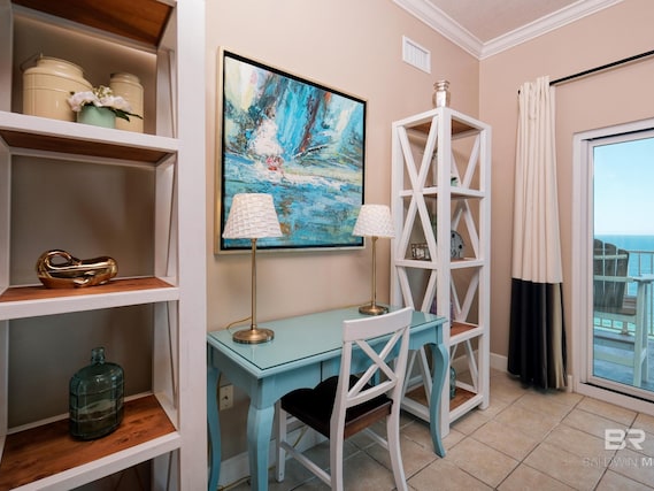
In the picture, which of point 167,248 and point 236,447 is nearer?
point 167,248

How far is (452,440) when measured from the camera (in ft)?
6.69

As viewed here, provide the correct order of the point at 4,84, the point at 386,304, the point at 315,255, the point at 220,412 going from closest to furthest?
1. the point at 4,84
2. the point at 220,412
3. the point at 315,255
4. the point at 386,304

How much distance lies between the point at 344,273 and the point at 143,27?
1535 millimetres

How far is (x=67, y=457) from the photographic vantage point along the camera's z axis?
3.32 ft

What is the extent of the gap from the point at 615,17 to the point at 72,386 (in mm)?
3763

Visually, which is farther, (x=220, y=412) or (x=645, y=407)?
(x=645, y=407)

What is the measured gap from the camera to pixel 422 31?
2610mm

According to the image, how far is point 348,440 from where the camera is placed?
2028mm

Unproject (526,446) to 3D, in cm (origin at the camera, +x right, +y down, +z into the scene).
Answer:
(117, 117, 196)

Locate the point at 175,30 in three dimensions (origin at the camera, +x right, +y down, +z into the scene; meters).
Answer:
(-0.51, -0.72, 1.14)

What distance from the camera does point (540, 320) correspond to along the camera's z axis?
258cm

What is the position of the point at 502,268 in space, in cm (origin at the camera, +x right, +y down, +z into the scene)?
(158, 21, 303)

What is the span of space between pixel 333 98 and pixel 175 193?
1247 mm

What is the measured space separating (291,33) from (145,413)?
1923mm

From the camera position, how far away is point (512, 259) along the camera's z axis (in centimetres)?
292

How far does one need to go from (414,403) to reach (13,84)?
2.59m

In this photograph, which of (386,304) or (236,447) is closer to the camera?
(236,447)

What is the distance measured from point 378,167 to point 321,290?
37.5 inches

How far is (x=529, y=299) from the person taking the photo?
2.67 meters

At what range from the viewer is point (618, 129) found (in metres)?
2.41

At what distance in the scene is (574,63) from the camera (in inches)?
102

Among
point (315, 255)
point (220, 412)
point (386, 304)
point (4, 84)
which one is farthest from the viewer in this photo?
point (386, 304)
